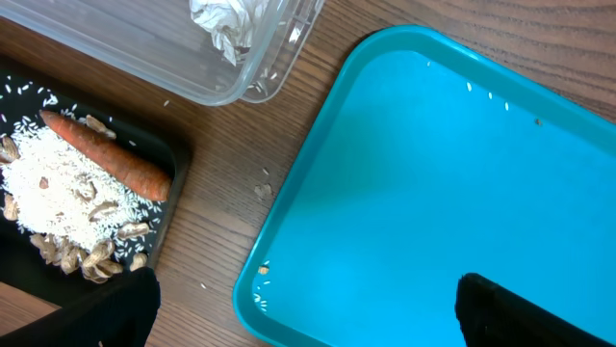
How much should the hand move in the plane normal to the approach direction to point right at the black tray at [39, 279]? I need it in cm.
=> It's 26.6 cm left and 15.5 cm down in the gripper's frame.
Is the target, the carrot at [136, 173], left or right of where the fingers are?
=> From what I can see, left.
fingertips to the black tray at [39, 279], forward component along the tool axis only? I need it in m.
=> 0.158 m along the approach axis.
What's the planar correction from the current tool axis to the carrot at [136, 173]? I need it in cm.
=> The in-plane displacement from the gripper axis to the carrot at [136, 173] amounts to 13.9 cm left and 3.7 cm down.
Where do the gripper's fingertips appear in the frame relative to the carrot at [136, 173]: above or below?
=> The gripper's fingertips appear below the carrot at [136, 173] in the frame.
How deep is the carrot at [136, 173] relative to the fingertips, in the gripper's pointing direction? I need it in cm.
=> 15.4 cm more.
